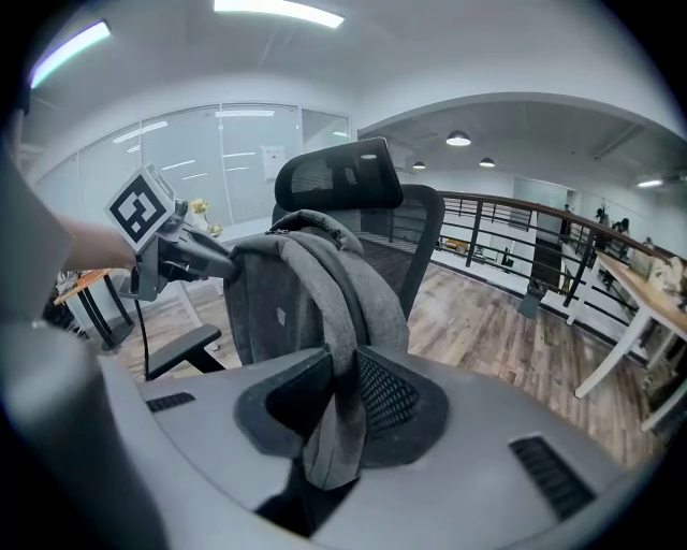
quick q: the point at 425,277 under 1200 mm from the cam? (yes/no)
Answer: no
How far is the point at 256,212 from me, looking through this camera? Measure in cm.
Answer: 214.1
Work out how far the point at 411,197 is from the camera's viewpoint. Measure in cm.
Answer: 34.7
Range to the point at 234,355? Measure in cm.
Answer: 102.9
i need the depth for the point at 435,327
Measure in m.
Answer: 1.158
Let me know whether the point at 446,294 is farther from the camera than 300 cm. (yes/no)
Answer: no
